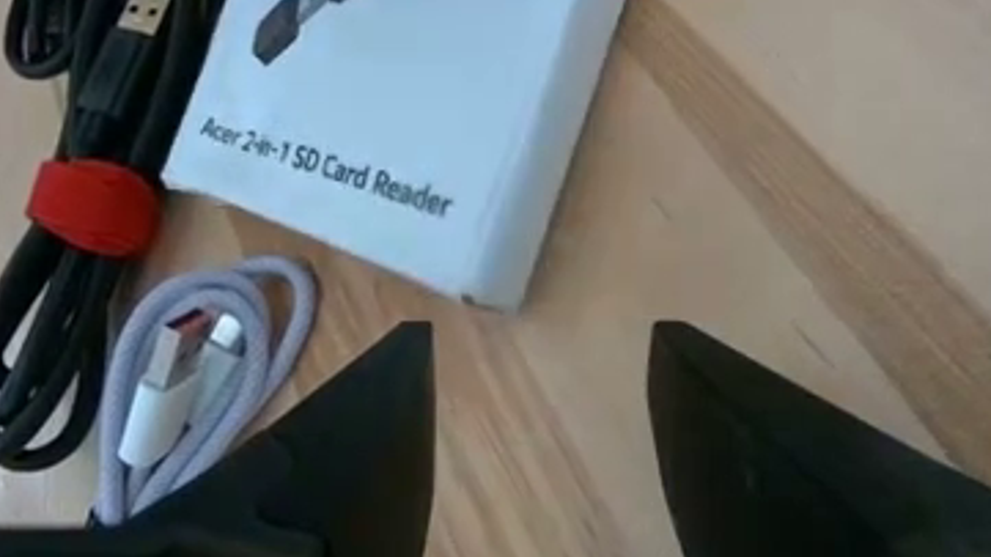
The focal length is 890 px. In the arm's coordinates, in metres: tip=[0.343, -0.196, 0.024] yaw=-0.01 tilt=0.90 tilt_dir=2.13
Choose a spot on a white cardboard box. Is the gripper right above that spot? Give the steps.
White cardboard box: at (385, 141)
Going straight down, the gripper lands at: (647, 396)
Offset right in the picture: about -0.036 m
Offset up in the picture: about 0.045 m
Picture right, in the arm's axes = (cos(yaw), sin(yaw)) = (cos(-0.01), sin(-0.01)) = (1.000, -0.010)
Picture up, in the arm's axes = (-sin(yaw), cos(yaw)) = (0.010, 1.000)
Move = offset right * picture right + offset up * picture up = -0.036 * (1.000, -0.010) + 0.045 * (0.010, 1.000) = (-0.036, 0.045) m
New position = tip + move = (0.343, -0.196) + (-0.036, 0.045) = (0.307, -0.151) m
Length of the move = sqrt((-0.036)^2 + 0.045^2) = 0.058 m
Lined up (within 0.02 m)? 0.058 >= 0.02, so no
